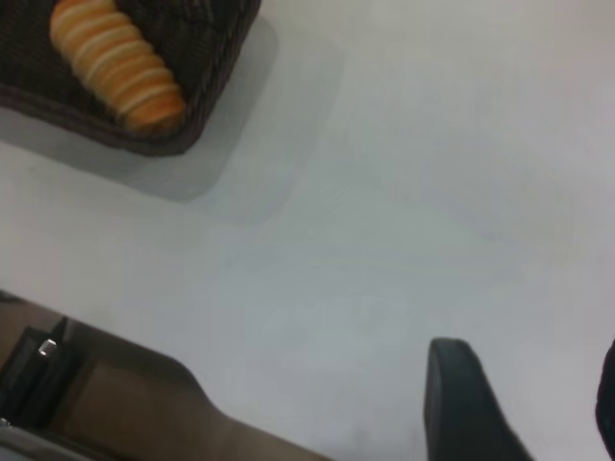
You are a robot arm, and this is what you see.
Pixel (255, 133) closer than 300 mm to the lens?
no
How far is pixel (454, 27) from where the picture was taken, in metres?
0.548 m
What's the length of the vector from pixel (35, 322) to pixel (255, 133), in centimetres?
94.7 cm
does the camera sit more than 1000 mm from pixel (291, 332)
no
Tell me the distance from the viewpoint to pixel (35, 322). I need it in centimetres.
124.9 cm
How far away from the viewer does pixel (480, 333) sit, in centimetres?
46.3 cm
